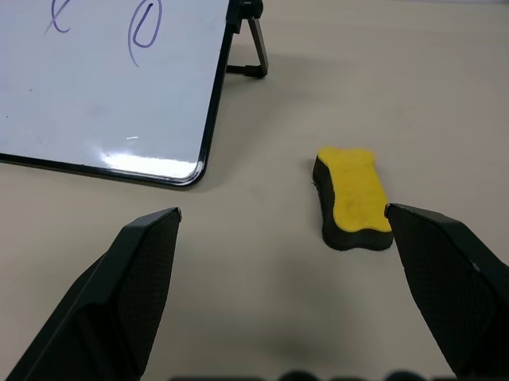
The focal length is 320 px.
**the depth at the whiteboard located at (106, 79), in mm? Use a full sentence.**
The whiteboard located at (106, 79) sits 205 mm from the camera.

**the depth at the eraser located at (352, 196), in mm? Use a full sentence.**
The eraser located at (352, 196) sits 176 mm from the camera.

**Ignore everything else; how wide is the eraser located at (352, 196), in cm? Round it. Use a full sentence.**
A gripper closing on the eraser located at (352, 196) needs an opening of about 4 cm.

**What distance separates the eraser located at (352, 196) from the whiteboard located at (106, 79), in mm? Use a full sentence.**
The eraser located at (352, 196) and the whiteboard located at (106, 79) are 172 mm apart.

